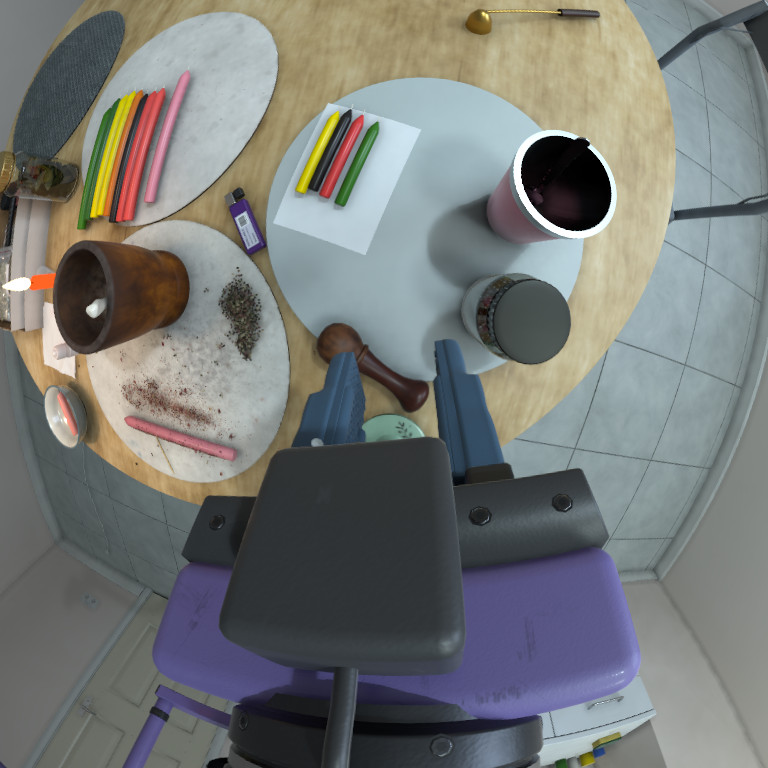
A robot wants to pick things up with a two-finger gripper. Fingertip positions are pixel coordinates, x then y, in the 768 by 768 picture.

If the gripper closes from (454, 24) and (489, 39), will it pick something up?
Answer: No

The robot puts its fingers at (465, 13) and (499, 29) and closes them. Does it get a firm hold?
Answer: Yes

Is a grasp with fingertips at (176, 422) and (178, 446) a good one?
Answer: Yes

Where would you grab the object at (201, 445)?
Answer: [[180, 420], [184, 451]]

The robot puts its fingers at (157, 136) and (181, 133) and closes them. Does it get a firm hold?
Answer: Yes

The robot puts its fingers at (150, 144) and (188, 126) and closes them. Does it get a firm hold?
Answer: No

